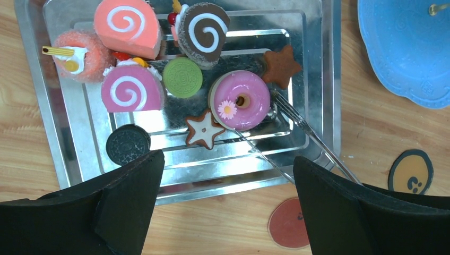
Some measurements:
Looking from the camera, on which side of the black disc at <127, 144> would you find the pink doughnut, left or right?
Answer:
right
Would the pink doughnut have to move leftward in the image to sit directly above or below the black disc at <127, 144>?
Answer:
yes
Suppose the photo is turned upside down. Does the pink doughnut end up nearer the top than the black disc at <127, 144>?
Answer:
no
